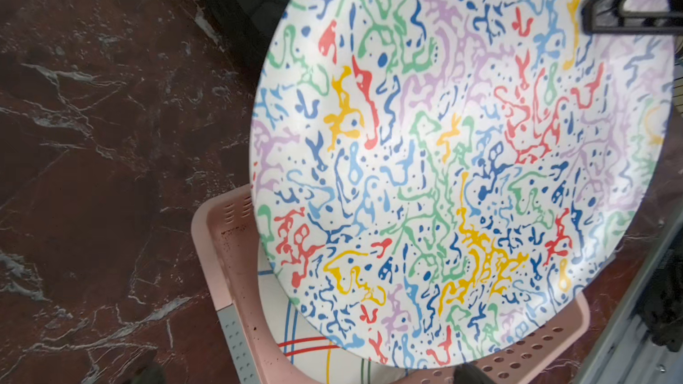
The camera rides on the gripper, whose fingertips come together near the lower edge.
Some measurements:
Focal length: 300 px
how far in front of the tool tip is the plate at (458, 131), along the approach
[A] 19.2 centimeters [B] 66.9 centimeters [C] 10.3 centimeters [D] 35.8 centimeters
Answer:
C
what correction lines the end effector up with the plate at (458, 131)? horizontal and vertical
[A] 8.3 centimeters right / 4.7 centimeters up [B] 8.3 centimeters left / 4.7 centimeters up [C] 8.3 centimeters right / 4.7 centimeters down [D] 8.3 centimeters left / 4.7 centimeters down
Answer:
A
